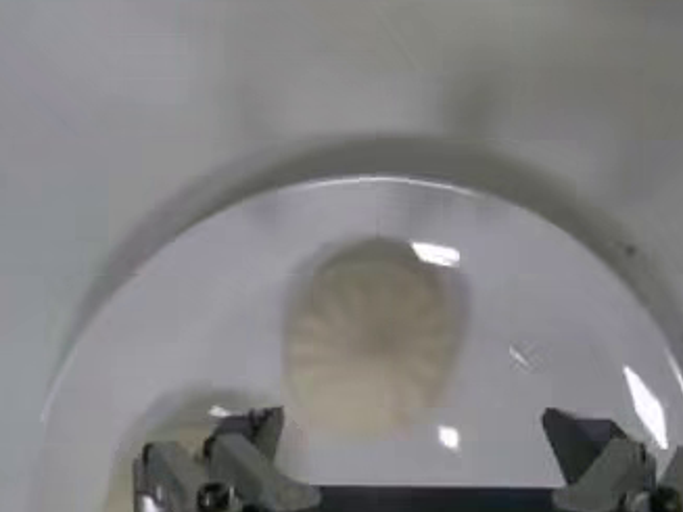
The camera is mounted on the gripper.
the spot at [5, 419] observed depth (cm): 33.4
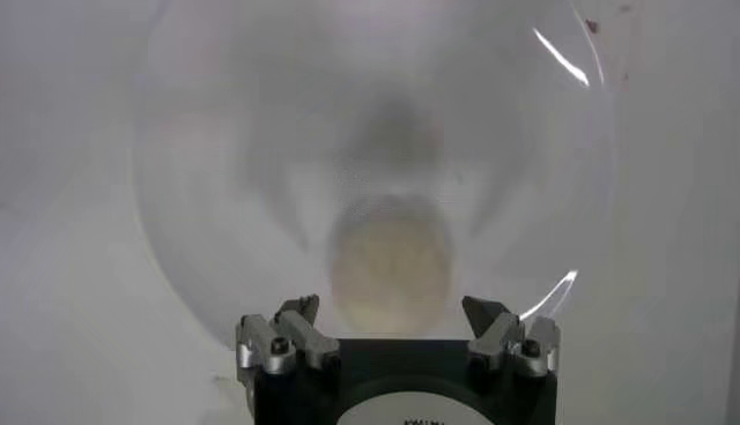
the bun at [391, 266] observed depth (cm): 27.5
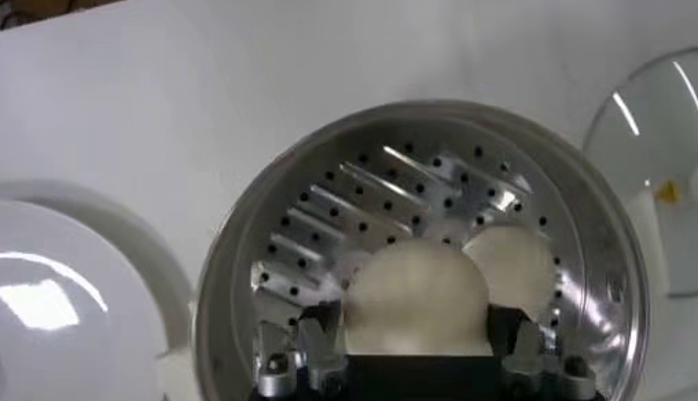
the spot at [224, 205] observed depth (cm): 48.6
